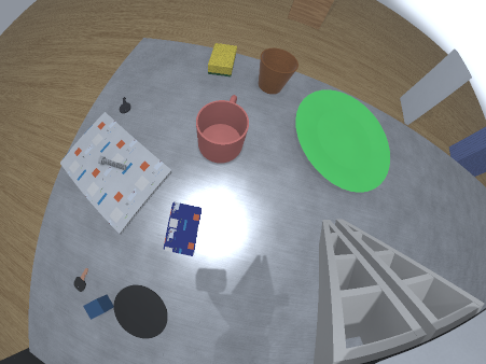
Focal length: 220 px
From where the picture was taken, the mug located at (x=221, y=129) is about 413 millimetres away.
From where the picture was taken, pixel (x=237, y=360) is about 294 millimetres away.
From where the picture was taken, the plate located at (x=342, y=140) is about 450 millimetres away.
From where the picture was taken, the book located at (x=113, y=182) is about 347 millimetres away.
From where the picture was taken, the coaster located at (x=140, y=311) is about 295 millimetres away.
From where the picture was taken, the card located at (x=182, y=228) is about 352 millimetres away.
